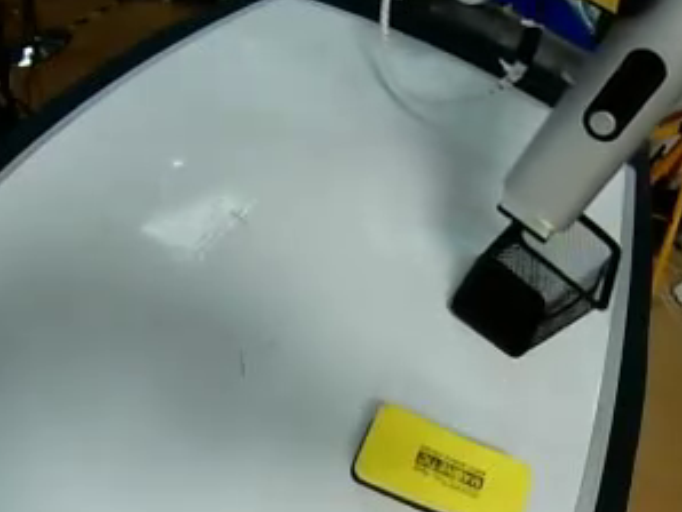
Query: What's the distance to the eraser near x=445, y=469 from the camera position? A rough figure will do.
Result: 262 mm
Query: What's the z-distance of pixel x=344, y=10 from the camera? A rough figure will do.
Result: 677 mm
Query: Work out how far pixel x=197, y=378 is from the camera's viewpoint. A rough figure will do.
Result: 296 mm
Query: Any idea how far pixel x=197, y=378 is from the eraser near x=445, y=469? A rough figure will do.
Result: 167 mm
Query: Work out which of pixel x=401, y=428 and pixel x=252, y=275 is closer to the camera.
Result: Pixel x=401, y=428
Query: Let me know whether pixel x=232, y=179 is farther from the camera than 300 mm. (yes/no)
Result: Yes
